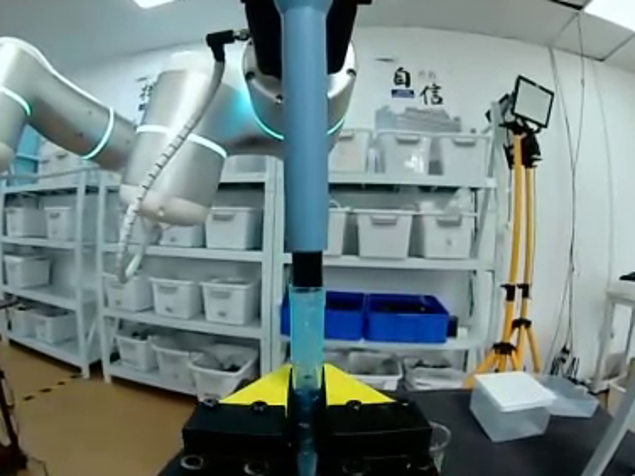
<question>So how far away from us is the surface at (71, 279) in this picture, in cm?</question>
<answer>The camera sees the surface at (71, 279) at a depth of 256.7 cm.</answer>
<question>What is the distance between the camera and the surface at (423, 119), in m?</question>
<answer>The camera sees the surface at (423, 119) at a depth of 2.237 m.</answer>
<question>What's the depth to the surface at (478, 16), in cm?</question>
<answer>The surface at (478, 16) appears at a camera distance of 197.5 cm.</answer>
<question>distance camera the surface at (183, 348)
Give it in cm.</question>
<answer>The camera sees the surface at (183, 348) at a depth of 202.5 cm.</answer>
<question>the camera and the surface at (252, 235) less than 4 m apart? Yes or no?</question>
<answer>Yes.</answer>
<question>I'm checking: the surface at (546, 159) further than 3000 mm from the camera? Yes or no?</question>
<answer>No.</answer>
